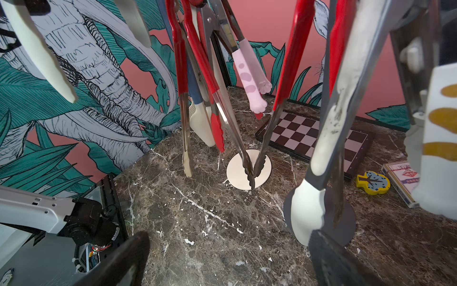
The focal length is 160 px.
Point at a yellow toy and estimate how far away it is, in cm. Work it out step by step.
Location: (373, 182)
Edges: (369, 194), (376, 173)
Apparent size = sqrt((376 - 369)^2 + (194 - 173)^2) = 22 px
Actual size ≈ 5.0 cm
Depth = focal length * actual size / apparent size = 160 * 5.0 / 22 = 36.4 cm
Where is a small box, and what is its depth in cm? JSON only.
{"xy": [403, 177], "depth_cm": 33.6}
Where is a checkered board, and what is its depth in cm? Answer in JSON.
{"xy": [294, 137], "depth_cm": 48.1}
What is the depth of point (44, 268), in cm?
50.4
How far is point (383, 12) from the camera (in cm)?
7.6
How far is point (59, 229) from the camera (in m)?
0.374
